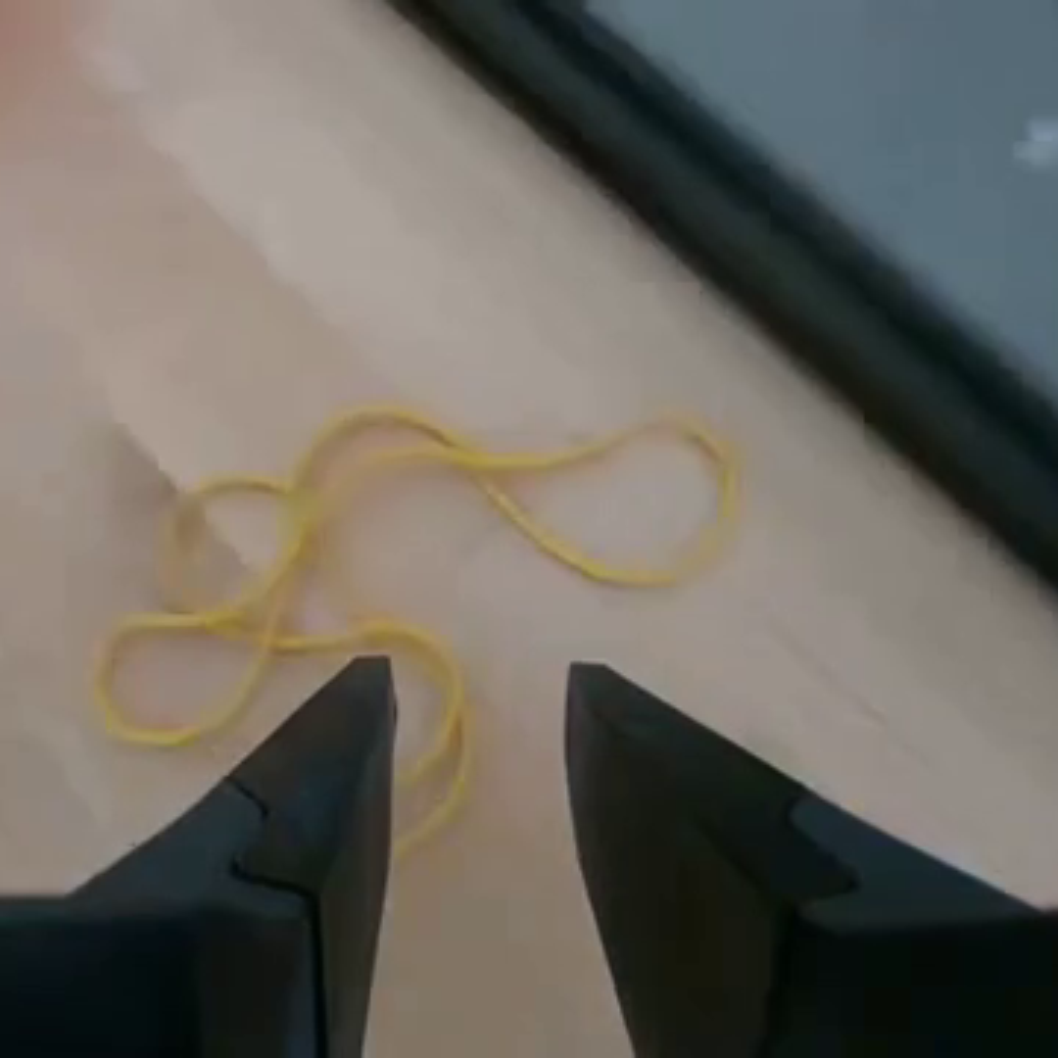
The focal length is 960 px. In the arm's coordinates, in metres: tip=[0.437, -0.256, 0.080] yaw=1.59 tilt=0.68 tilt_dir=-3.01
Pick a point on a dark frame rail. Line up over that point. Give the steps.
Dark frame rail: at (983, 412)
Going straight down, the gripper lands at: (488, 753)
Error right in the image ≈ 0.095 m
Error up in the image ≈ 0.062 m
Image right, in the arm's axes = (cos(yaw), sin(yaw)) = (cos(1.59), sin(1.59)) = (-0.019, 1.000)
Image up, in the arm's axes = (-sin(yaw), cos(yaw)) = (-1.000, -0.019)
Move = error right × image right + error up × image up = 0.095 × (-0.019, 1.000) + 0.062 × (-1.000, -0.019) = (-0.064, 0.094) m
New position = tip + move = (0.437, -0.256) + (-0.064, 0.094) = (0.373, -0.162) m
Length of the move = √((-0.064)² + 0.094²) = 0.114 m
Already lined up (within 0.02 m)? 0.114 ≥ 0.02, so no
